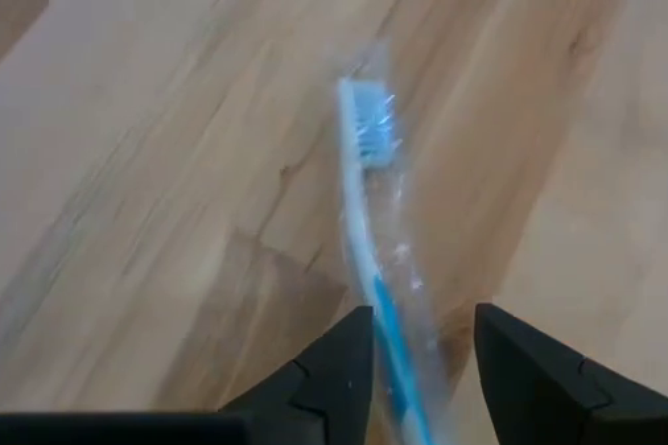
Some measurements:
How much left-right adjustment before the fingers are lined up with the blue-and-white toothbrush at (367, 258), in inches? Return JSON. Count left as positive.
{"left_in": 0.7}
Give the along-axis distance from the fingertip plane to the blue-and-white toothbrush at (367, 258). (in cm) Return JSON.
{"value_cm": 2.9}
